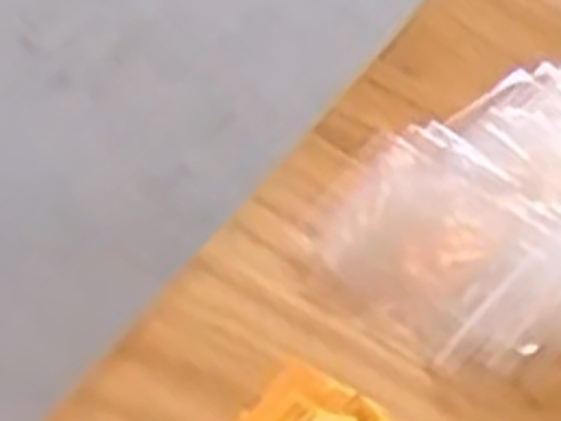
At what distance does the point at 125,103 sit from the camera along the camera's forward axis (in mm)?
1372

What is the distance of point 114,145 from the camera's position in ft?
4.560

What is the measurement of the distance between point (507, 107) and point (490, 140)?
2.4 centimetres

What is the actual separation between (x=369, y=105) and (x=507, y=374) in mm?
153

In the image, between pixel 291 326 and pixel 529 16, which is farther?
pixel 529 16

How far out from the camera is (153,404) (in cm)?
55.5

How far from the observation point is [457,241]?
0.577 meters

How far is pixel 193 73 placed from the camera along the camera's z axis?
138.5 centimetres

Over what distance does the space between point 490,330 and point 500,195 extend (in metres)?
0.067

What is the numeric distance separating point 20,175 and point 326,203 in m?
0.824

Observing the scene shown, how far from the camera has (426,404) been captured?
55.7 cm

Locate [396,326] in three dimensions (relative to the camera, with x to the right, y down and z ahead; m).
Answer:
(0.050, 0.050, 0.572)

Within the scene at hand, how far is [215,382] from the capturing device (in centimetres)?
56.0

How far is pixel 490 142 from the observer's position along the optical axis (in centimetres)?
60.4

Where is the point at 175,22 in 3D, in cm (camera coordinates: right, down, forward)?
(-10.3, -18.7, 134.5)

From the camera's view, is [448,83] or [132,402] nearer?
[132,402]

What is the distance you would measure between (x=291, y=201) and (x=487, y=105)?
108 millimetres

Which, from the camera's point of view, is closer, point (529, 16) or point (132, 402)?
point (132, 402)

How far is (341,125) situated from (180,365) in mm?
142

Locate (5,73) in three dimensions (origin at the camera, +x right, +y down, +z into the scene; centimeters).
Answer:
(-26.2, -13.1, 130.9)

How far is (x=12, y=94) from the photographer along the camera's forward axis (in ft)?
4.309
